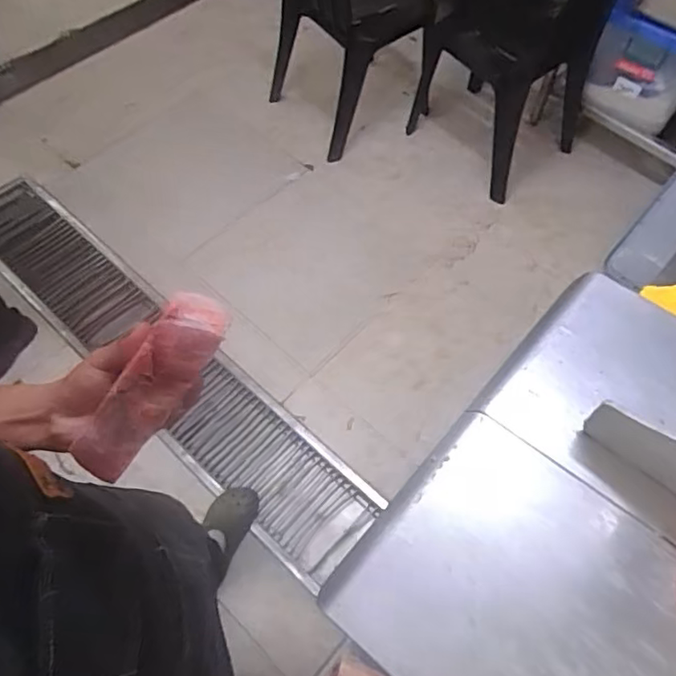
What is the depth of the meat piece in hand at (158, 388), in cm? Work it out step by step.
Opposite edges: (206, 296), (99, 479)
Real size: about 12.8 cm
Size in pixels = sqrt((206 - 99)^2 + (479 - 296)^2) = 212 px
Focal length: about 590 px
Depth = focal length * real size / size in pixels = 590 * 12.8 / 212 = 35.6 cm
